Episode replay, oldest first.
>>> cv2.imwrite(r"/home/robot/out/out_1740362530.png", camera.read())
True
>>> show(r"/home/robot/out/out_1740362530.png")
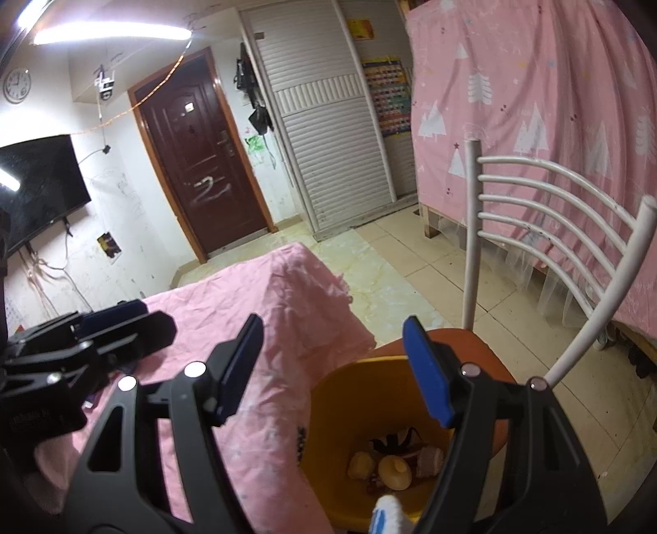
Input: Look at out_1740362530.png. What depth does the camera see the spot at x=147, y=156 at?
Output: About 178.1 centimetres.
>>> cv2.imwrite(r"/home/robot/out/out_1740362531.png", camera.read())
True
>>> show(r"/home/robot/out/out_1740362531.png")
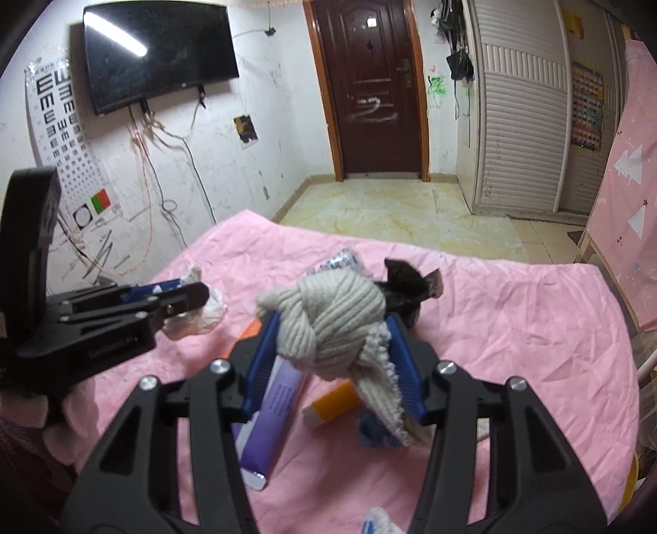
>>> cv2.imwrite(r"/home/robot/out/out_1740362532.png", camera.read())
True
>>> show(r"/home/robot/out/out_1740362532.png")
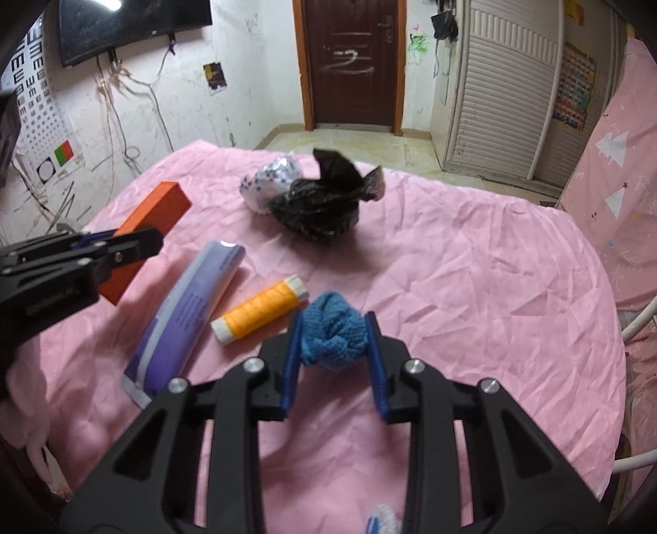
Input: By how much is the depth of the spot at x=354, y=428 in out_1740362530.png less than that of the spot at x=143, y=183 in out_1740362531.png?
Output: 42.8 centimetres.
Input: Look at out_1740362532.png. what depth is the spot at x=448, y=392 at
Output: About 6.2 centimetres.
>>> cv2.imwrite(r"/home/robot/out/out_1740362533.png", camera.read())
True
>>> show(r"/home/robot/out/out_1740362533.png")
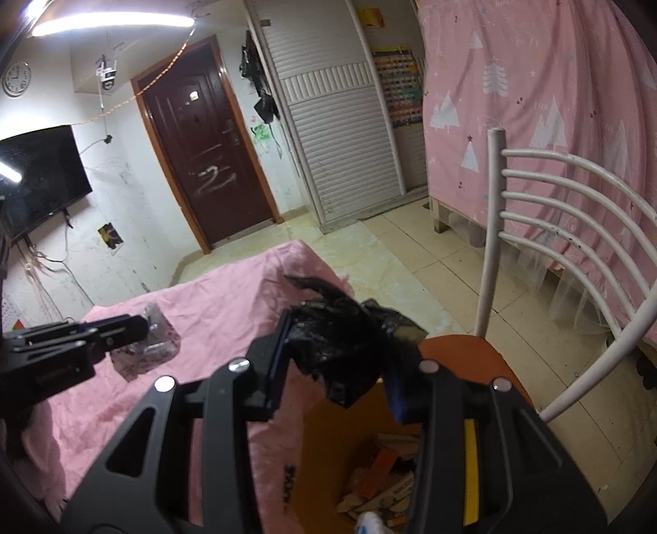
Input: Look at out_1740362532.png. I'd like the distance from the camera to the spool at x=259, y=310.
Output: About 13.1 centimetres.
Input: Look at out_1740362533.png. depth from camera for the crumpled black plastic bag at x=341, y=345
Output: About 9.6 centimetres.
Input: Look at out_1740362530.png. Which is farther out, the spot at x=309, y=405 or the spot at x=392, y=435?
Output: The spot at x=392, y=435.
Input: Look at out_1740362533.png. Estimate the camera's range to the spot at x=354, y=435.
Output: About 31.7 centimetres.
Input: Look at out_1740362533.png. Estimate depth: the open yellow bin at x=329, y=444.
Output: About 28.3 centimetres.
